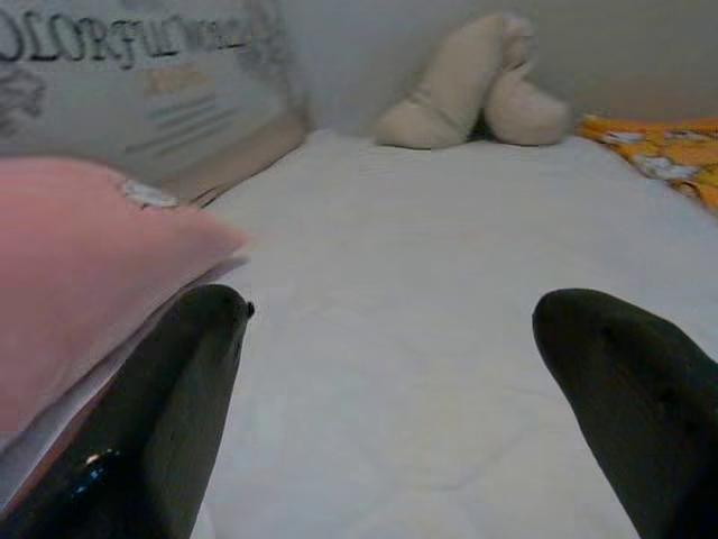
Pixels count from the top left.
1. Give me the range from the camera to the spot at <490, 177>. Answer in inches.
34.4
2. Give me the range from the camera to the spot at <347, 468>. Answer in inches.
11.7
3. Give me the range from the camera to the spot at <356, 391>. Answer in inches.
14.2
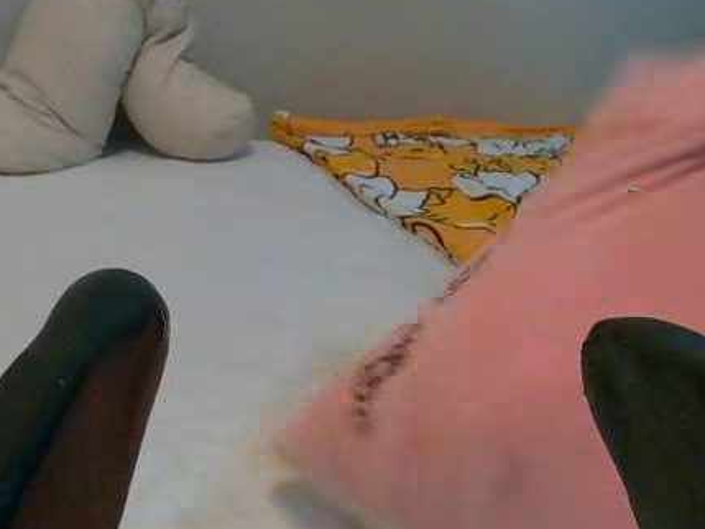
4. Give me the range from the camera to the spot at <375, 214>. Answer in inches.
33.8
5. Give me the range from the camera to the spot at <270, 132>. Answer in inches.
47.5
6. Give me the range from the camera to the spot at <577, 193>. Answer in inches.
12.5
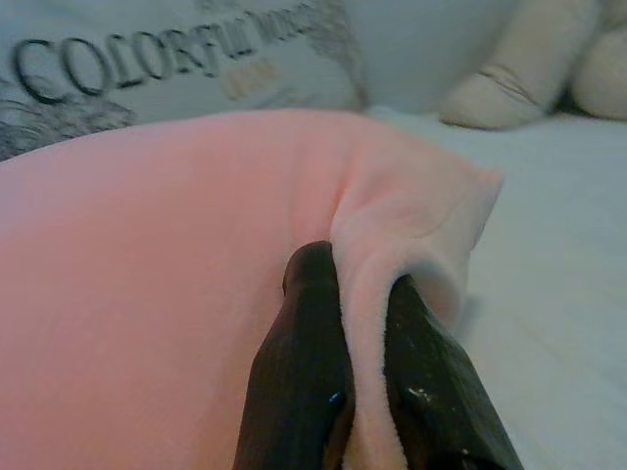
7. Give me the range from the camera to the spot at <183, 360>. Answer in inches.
3.4
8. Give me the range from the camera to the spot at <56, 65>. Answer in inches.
15.5
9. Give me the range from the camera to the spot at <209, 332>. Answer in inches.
3.6
